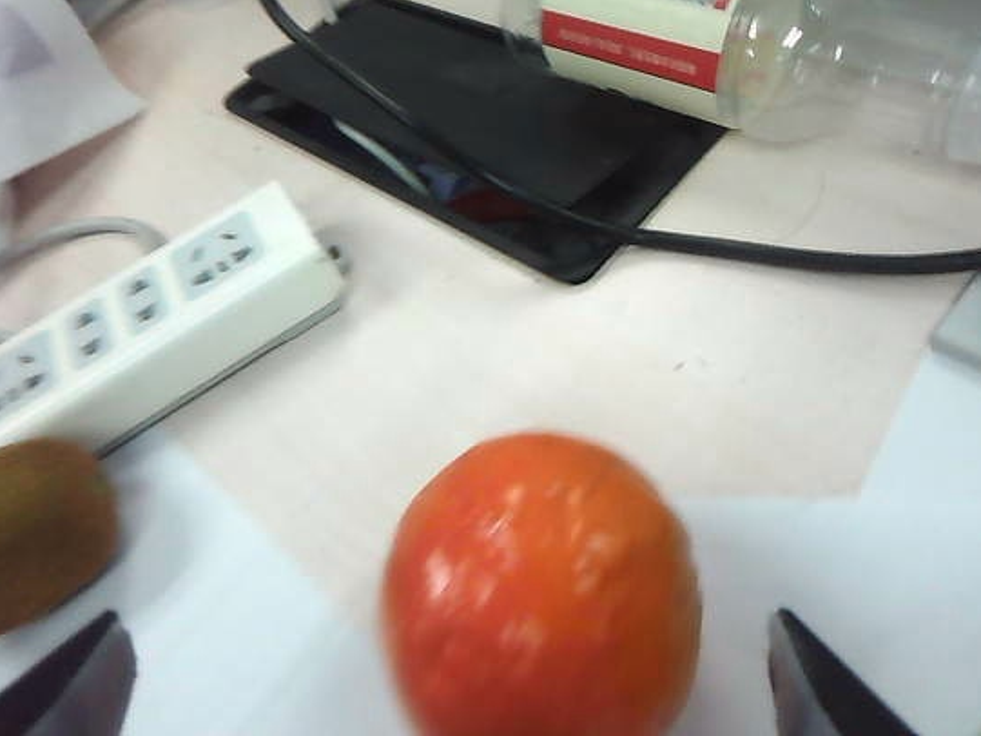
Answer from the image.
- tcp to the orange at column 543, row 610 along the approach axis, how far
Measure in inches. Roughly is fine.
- 2 inches
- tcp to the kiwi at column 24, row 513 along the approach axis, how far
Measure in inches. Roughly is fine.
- 5 inches
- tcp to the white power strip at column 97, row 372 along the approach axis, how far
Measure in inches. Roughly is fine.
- 7 inches
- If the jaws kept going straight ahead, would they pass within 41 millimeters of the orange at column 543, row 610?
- nope
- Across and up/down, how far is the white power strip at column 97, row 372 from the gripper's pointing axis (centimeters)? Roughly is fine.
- left: 15 centimeters, down: 10 centimeters
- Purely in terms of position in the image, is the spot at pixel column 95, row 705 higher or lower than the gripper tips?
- lower
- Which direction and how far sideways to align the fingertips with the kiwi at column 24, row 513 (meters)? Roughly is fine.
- left: 0.15 meters
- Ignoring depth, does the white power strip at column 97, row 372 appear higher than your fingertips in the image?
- yep
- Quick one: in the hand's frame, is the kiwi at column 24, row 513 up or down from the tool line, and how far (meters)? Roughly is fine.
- down: 0.11 meters
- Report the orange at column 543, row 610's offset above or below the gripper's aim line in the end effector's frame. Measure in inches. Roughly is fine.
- down: 2 inches
